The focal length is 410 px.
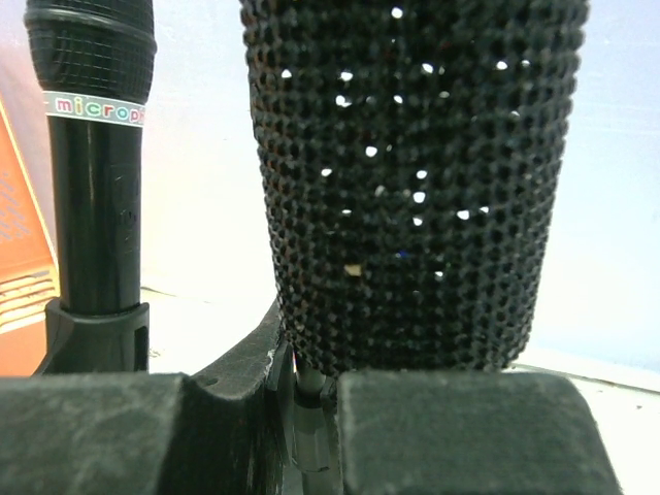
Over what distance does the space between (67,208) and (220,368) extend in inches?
4.90

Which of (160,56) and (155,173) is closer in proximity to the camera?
(160,56)

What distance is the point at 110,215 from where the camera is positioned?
0.165 metres

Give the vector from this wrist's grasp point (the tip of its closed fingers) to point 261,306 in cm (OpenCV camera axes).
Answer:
(-8.1, 4.9, 34.0)

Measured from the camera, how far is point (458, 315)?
0.068m

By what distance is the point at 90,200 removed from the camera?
6.35 inches

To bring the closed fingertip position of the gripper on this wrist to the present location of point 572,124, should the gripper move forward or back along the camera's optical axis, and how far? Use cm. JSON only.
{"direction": "forward", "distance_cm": 17.1}

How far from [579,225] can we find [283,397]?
361 mm

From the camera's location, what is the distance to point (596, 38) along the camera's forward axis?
0.949ft

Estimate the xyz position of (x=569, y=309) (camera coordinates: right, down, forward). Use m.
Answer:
(0.235, 0.059, 0.398)

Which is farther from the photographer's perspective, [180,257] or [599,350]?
[180,257]

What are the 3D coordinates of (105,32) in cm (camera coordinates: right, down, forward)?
(-8.2, -7.9, 14.5)

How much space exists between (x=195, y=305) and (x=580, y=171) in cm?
42.3

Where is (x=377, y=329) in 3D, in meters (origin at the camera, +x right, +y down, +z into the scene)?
(0.008, 0.014, 0.071)

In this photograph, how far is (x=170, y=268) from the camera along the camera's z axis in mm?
513

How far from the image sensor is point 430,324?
0.226ft

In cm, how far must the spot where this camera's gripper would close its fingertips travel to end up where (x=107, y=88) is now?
11.4

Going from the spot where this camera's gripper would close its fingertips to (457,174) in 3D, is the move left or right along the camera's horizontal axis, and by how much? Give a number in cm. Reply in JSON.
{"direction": "right", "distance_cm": 2.4}

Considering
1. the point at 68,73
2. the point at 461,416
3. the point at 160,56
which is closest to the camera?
the point at 461,416

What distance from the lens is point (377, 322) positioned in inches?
2.77

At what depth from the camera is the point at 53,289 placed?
0.494m

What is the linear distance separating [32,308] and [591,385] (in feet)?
1.989

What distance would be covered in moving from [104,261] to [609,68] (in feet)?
1.167

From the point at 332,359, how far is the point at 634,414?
1.373 ft

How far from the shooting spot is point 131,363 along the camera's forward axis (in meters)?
0.183

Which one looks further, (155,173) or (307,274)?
(155,173)

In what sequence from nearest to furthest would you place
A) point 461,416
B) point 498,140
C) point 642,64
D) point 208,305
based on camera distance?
1. point 461,416
2. point 498,140
3. point 642,64
4. point 208,305
